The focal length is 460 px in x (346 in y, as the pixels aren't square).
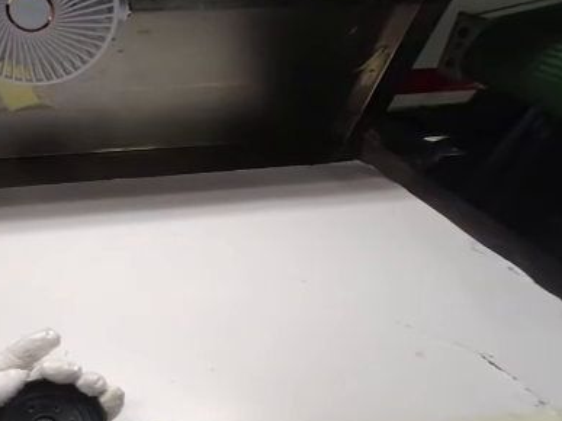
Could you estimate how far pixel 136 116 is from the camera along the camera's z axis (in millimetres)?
631

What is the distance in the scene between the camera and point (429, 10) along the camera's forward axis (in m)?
0.67

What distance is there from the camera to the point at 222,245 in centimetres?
49.1

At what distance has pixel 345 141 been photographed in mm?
797

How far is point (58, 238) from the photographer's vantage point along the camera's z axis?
17.16 inches

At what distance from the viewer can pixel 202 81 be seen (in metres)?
0.66

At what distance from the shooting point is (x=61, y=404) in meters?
0.22
